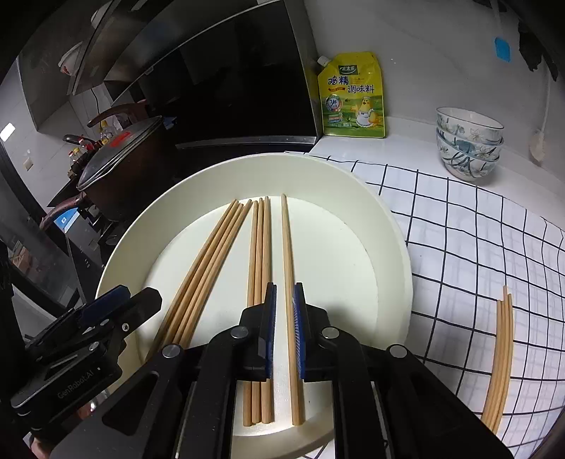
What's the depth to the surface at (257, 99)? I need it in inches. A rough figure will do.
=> 15 inches, roughly.
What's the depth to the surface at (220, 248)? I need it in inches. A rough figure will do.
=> 9 inches, roughly.
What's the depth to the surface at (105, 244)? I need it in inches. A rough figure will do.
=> 11 inches, roughly.
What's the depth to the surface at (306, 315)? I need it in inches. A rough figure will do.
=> 4 inches, roughly.
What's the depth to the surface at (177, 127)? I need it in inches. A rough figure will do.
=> 21 inches, roughly.
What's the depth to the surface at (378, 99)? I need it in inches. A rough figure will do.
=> 12 inches, roughly.
